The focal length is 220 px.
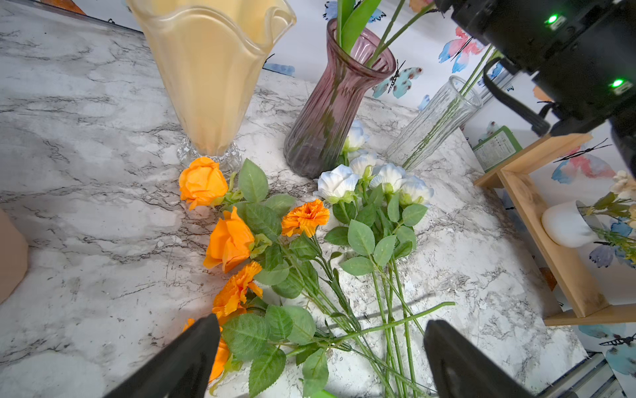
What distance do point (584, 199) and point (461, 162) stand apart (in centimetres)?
29.2

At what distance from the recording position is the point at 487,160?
0.771 metres

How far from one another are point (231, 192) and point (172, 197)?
82 millimetres

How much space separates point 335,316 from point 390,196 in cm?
22.2

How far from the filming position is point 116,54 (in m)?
0.380

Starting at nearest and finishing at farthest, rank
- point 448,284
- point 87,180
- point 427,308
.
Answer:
point 87,180, point 427,308, point 448,284

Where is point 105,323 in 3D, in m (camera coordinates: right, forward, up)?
(-0.227, 0.233, -0.118)

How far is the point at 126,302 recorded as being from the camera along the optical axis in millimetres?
247

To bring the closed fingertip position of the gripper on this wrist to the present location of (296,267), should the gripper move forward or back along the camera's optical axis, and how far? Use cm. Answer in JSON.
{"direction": "forward", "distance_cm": 20.1}

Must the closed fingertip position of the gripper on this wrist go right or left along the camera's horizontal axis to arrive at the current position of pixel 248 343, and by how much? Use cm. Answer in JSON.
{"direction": "left", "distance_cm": 7.5}

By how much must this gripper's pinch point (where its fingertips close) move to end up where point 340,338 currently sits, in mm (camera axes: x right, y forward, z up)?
(25, 197, -115)

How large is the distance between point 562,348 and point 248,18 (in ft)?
2.712

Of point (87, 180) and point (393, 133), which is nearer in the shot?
point (87, 180)

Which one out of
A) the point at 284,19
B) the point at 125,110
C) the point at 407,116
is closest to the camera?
the point at 284,19

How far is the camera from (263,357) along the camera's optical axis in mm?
237

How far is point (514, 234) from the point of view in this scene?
2.042ft

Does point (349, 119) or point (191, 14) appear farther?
point (349, 119)

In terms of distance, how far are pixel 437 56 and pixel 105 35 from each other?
734 millimetres

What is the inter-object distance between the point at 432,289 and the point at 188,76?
477 millimetres

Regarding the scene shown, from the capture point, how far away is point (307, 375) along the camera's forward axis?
24.5cm

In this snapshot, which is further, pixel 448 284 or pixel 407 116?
pixel 407 116

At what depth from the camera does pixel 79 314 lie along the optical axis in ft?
0.752

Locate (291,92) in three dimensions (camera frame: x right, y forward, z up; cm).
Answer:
(-6.8, 52.1, 24.2)

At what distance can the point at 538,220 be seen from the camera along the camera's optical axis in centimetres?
55.5

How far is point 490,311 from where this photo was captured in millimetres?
458

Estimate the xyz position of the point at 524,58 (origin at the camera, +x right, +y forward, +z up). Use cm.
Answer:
(14.5, 15.9, 9.6)

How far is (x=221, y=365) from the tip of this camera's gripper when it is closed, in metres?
0.185
